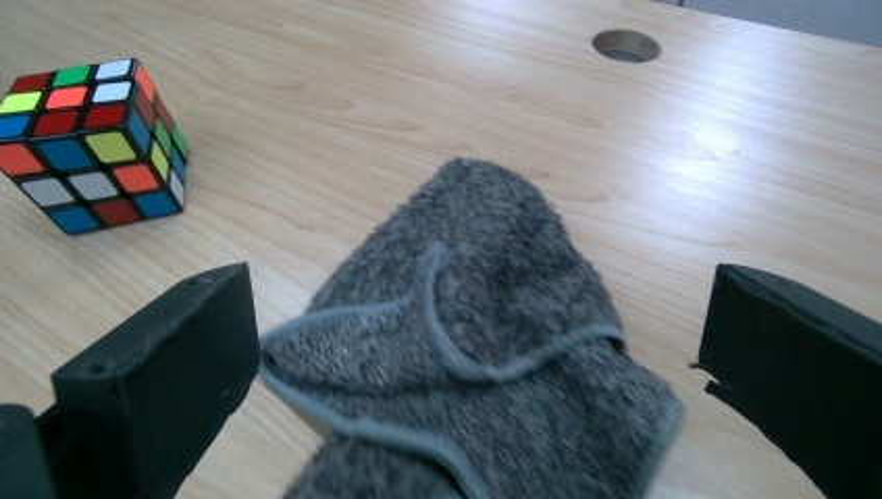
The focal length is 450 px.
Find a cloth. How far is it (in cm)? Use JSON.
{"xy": [479, 344], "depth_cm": 15.0}
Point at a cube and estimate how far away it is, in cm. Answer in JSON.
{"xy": [92, 142], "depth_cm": 19.3}
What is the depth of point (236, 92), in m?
0.303
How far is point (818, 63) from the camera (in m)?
0.317
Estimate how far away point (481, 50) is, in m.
0.332
